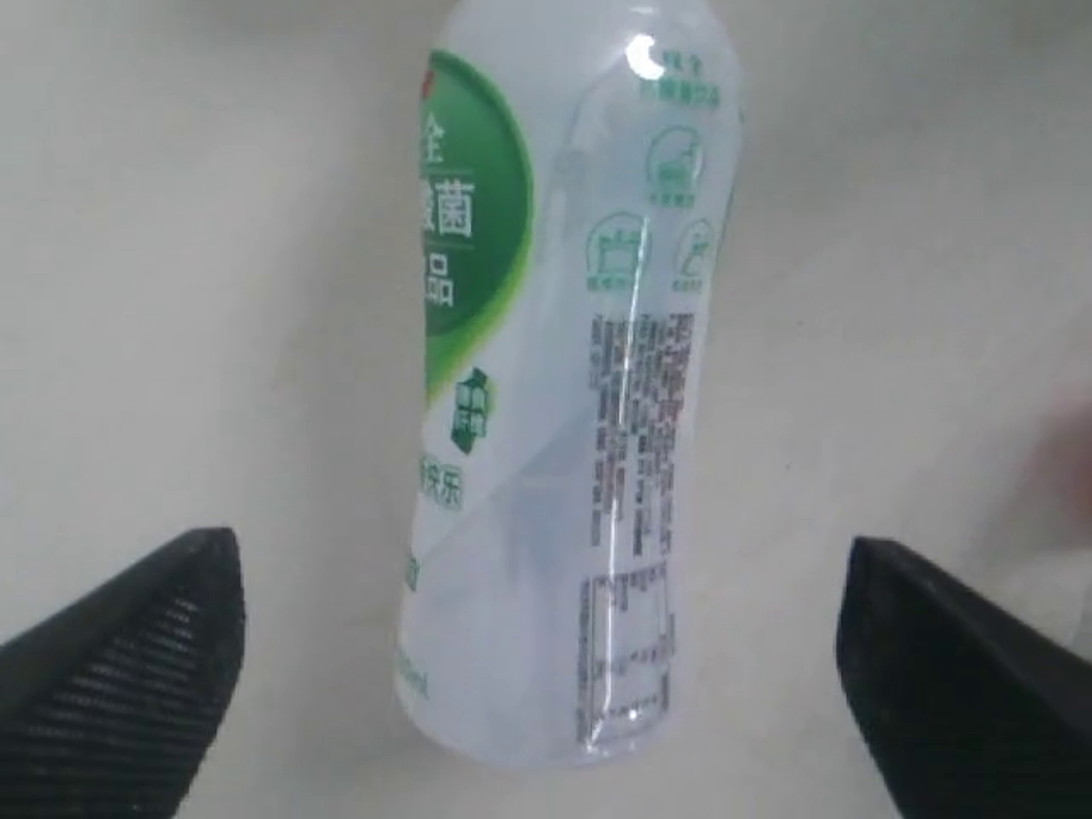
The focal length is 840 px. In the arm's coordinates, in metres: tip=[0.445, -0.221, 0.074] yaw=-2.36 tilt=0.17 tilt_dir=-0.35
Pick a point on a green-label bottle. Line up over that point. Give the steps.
Green-label bottle: pixel (562, 393)
Spot straight below the gripper: (564, 513)
Gap right in the image ~ -0.001 m
Gap up in the image ~ 0.022 m
Image right, in the arm's axes = (cos(yaw), sin(yaw)) = (cos(-2.36), sin(-2.36)) = (-0.710, -0.704)
Image up, in the arm's axes = (-sin(yaw), cos(yaw)) = (0.704, -0.710)
Move = gap right * image right + gap up * image up = -0.001 * (-0.710, -0.704) + 0.022 * (0.704, -0.710) = (0.016, -0.015) m
Goal = tip + move = (0.445, -0.221) + (0.016, -0.015) = (0.461, -0.236) m
Distance to move = sqrt(0.016**2 + (-0.015)**2) = 0.022 m
Lined up to begin with (within 0.02 m)? 0.022 >= 0.02, so no
